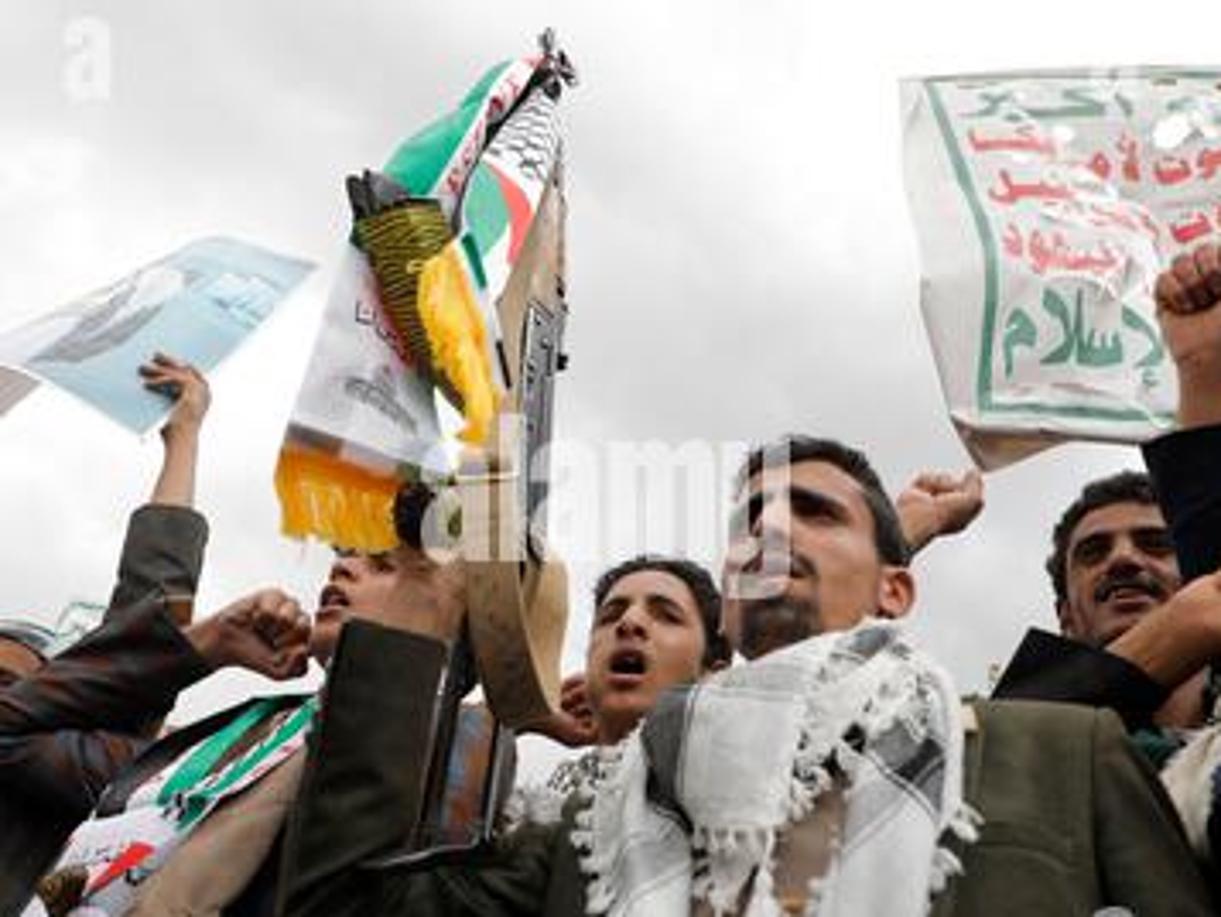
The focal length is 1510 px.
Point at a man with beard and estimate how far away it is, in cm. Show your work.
Position in the image: (774, 822)
Edge pixels: (302, 795), (1185, 843)
Size in pixels = √((1185 - 302)² + (843 - 795)²) = 884 px
Actual size ≈ 83.9 cm
Depth = focal length · actual size / size in pixels = 1510 · 83.9 / 884 = 143.3 cm
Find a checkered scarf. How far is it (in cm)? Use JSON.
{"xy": [737, 822], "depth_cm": 140.6}
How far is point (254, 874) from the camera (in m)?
1.689
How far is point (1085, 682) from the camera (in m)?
1.666
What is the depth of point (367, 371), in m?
2.009
